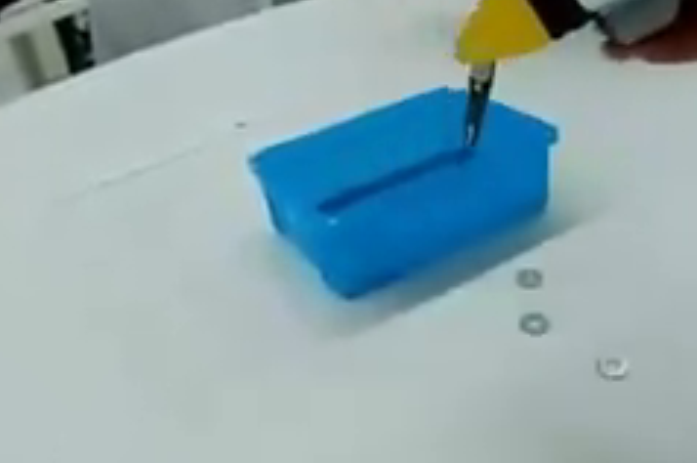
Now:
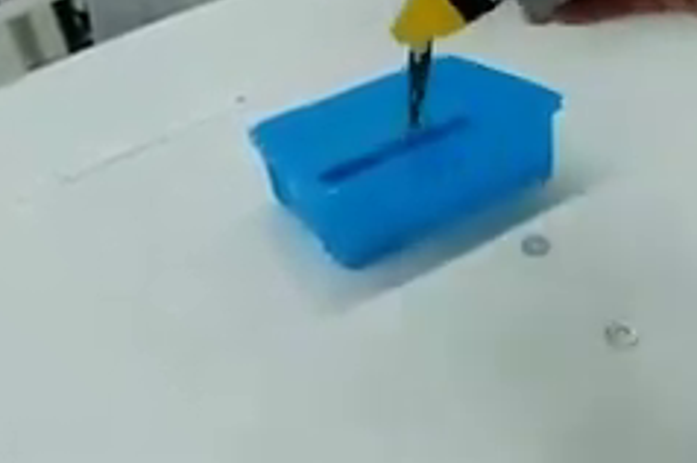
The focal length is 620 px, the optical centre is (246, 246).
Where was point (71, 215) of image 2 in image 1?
[71, 237]
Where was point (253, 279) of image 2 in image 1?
[252, 306]
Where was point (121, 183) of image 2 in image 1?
[122, 206]
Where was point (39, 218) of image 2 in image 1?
[39, 238]
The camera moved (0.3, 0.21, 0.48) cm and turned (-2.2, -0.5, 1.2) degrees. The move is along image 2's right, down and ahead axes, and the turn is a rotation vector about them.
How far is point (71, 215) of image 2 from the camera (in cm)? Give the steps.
In image 1: (71, 237)
Lens distortion: small
Without the rotation = (71, 237) rotated by (2.2, 0.5, -1.2) degrees = (76, 217)
Shift in x = 76 - 71 = 5 px, too small to triangulate
Depth ≈ 51.0 cm
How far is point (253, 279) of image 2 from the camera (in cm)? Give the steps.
In image 1: (252, 306)
Lens distortion: small
Without the rotation = (252, 306) rotated by (2.2, 0.5, -1.2) degrees = (258, 282)
Shift in x = 258 - 253 = 5 px, too small to triangulate
Depth ≈ 36.5 cm
